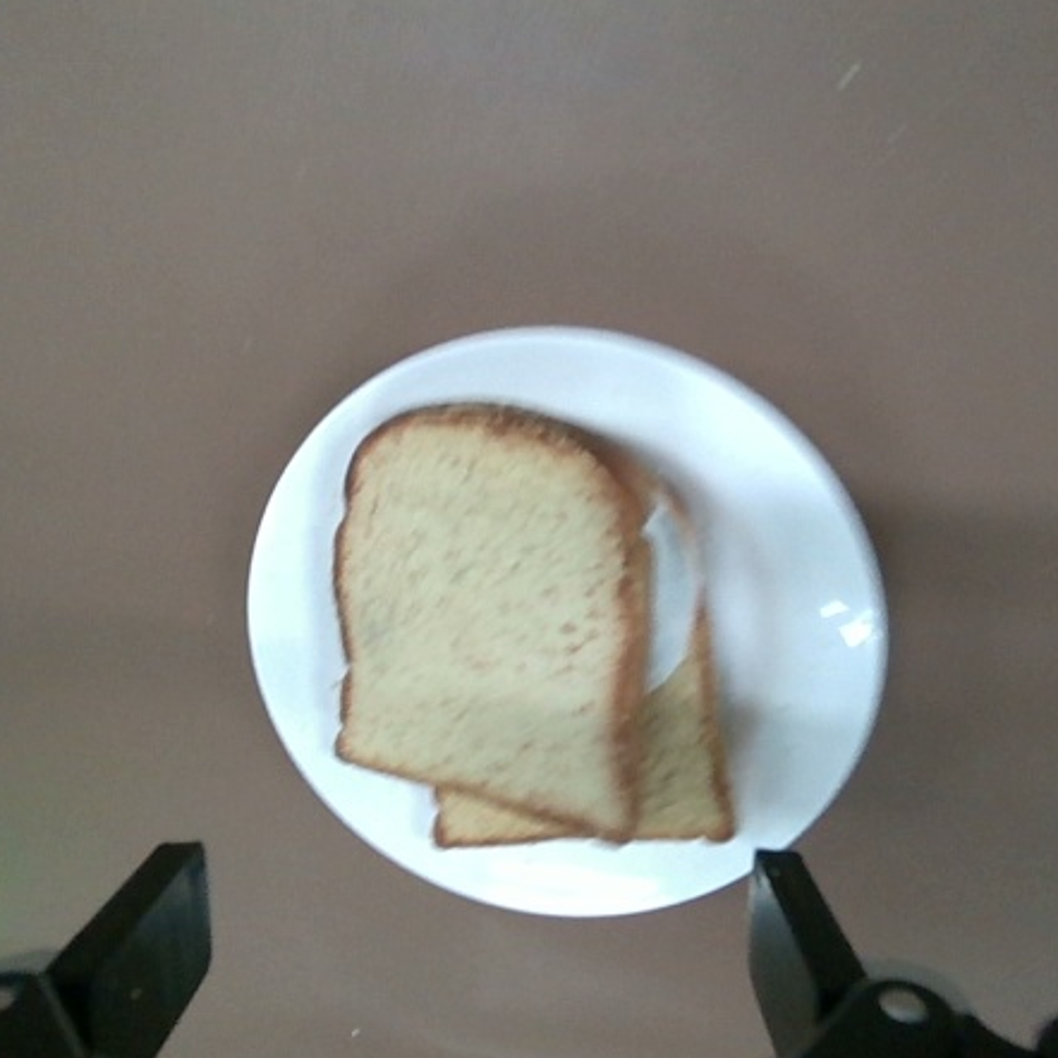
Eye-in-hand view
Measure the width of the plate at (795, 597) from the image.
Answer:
231 mm
